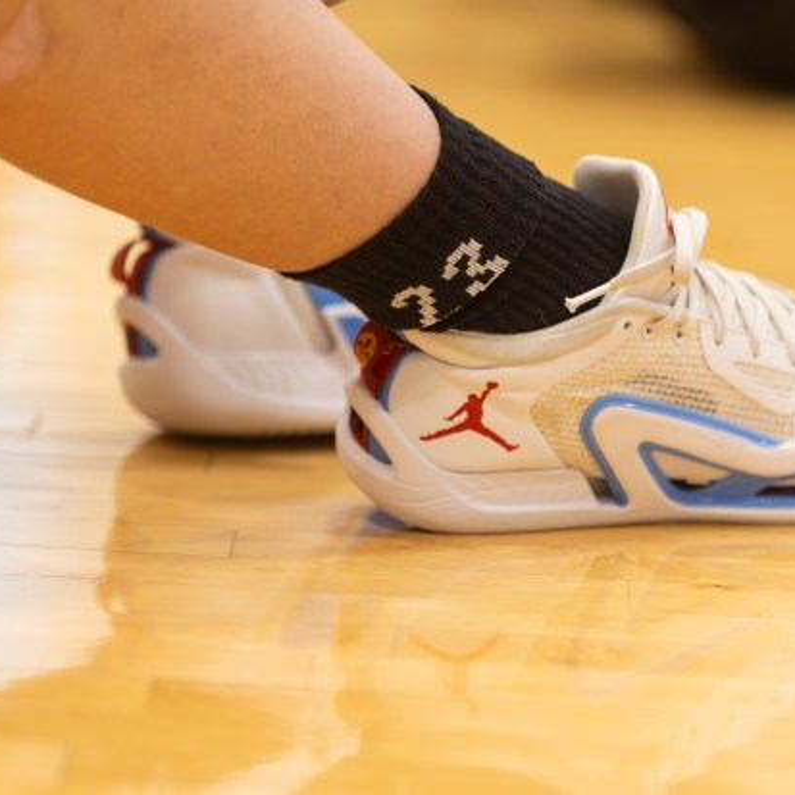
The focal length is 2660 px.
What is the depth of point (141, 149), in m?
1.084
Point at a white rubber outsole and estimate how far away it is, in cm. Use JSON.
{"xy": [632, 478], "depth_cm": 126.8}
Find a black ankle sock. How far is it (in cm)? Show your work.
Position in the image: (480, 245)
Endpoints: (291, 276), (626, 222)
Size in the image = sqrt((626 - 291)^2 + (276 - 222)^2) = 339 px
Physical size: about 15.2 cm
Depth = focal length * physical size / size in the image = 2660 * 15.2 / 339 = 119.3 cm
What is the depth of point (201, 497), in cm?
130.2
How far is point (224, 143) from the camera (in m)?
1.094
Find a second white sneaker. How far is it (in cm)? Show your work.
Position in the image: (230, 343)
Endpoints: (122, 297), (343, 393)
Size in the image = sqrt((343 - 122)^2 + (393 - 297)^2) = 241 px
Physical size: about 12.4 cm
Depth = focal length * physical size / size in the image = 2660 * 12.4 / 241 = 136.9 cm
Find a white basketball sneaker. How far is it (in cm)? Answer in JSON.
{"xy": [655, 401], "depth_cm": 126.1}
